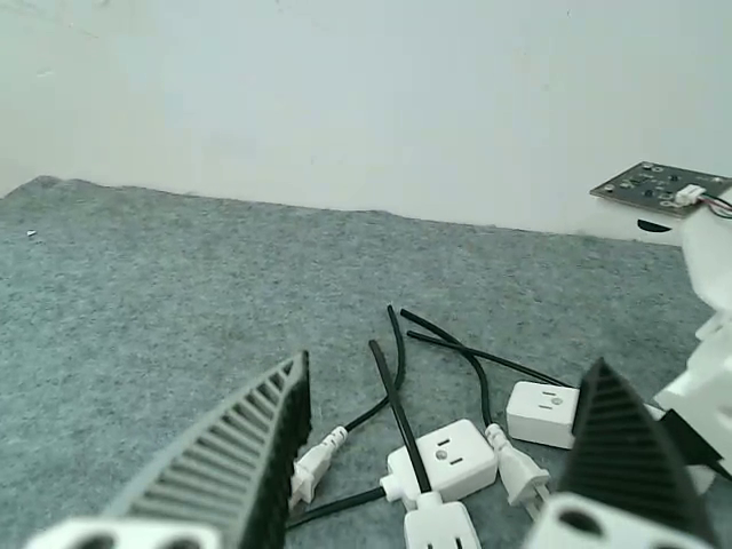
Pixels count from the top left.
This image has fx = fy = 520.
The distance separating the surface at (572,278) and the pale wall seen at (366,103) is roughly 262 mm.
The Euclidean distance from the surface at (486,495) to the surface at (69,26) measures 601 mm.
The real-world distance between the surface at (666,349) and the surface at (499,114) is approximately 253 mm.
